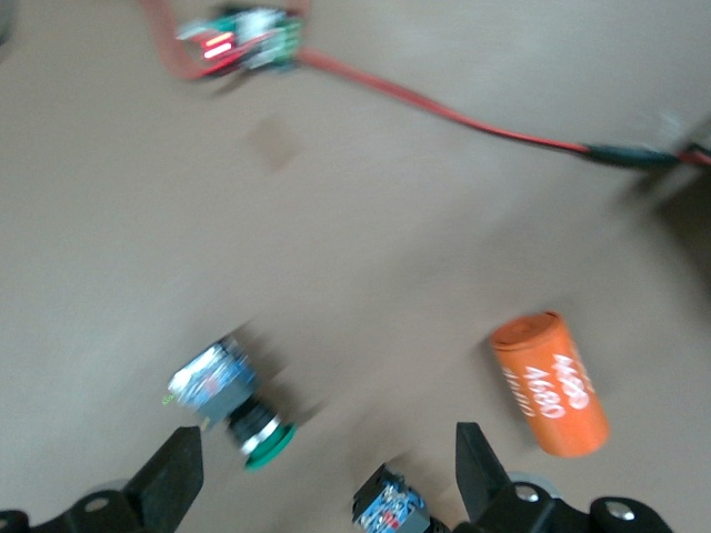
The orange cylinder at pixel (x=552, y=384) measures 45 mm across.
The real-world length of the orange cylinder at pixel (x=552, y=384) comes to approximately 89 mm.
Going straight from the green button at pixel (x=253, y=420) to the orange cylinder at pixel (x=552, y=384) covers 179 mm.
